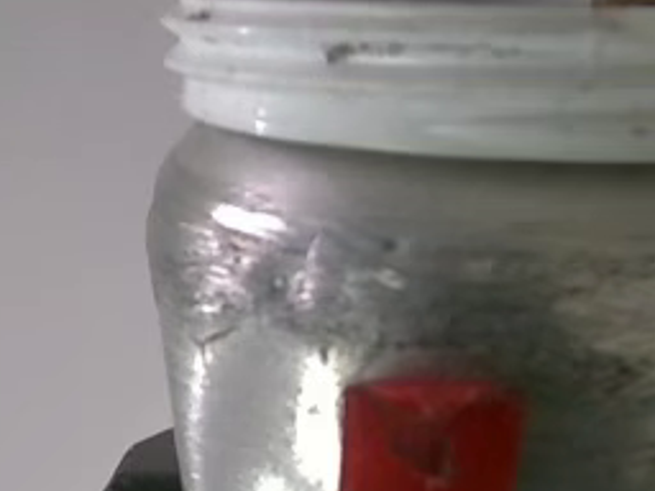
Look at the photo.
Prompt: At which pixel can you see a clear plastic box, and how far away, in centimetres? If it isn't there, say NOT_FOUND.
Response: NOT_FOUND

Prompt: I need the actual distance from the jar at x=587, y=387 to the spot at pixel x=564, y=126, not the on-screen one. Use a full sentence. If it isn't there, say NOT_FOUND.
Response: distance from the jar at x=587, y=387 to the spot at pixel x=564, y=126 is roughly 1.4 centimetres

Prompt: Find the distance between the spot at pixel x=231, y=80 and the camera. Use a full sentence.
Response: From the viewpoint of this photo, the spot at pixel x=231, y=80 is 6.2 centimetres away.

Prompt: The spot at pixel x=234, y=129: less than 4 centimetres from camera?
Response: No.

